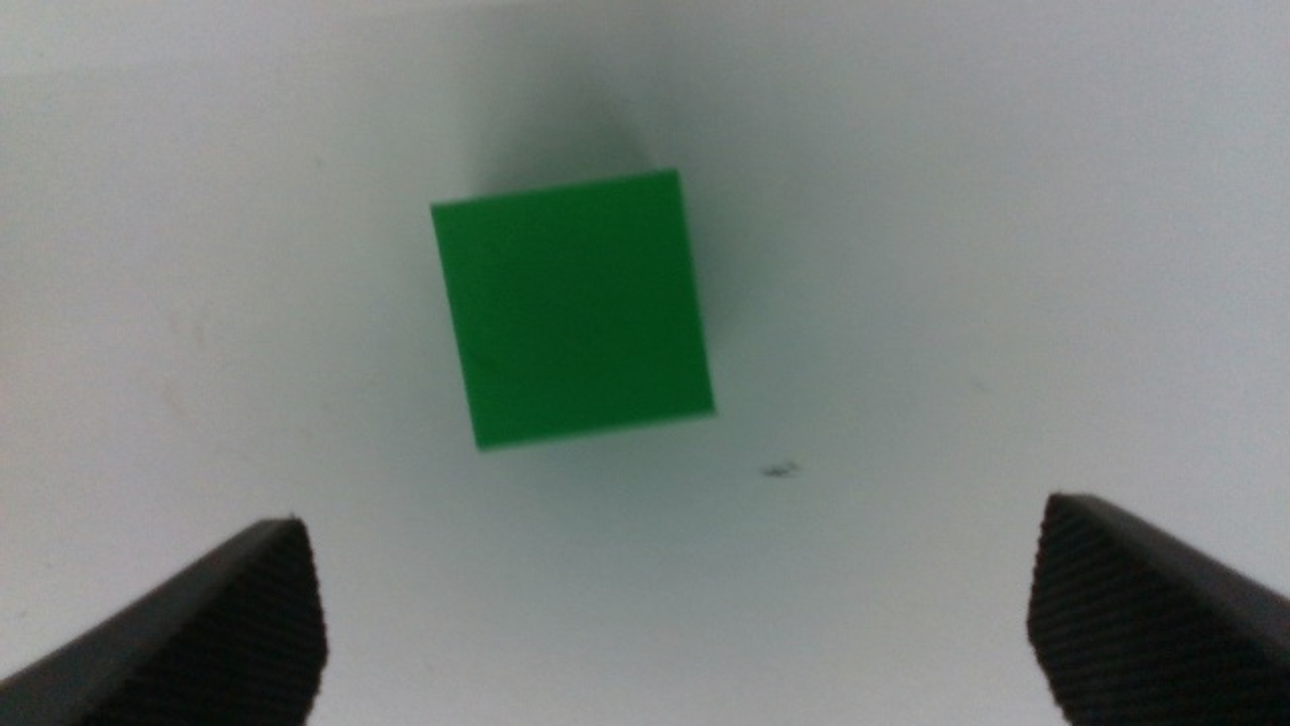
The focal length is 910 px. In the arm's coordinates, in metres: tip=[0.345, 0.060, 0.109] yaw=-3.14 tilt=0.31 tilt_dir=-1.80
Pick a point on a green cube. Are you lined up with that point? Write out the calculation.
Green cube: at (567, 259)
Spot straight below the gripper: (636, 472)
Gap right in the image: about -0.016 m
Gap up in the image: about 0.051 m
Image right, in the arm's axes = (cos(yaw), sin(yaw)) = (cos(-3.14), sin(-3.14)) = (-1.000, -0.002)
Image up, in the arm's axes = (-sin(yaw), cos(yaw)) = (0.002, -1.000)
Move = gap right * image right + gap up * image up = -0.016 * (-1.000, -0.002) + 0.051 * (0.002, -1.000) = (0.016, -0.051) m
New position = tip + move = (0.345, 0.060) + (0.016, -0.051) = (0.361, 0.009) m
Length of the move = sqrt(0.016^2 + (-0.051)^2) = 0.053 m
Lined up (within 0.02 m)? 0.053 >= 0.02, so no
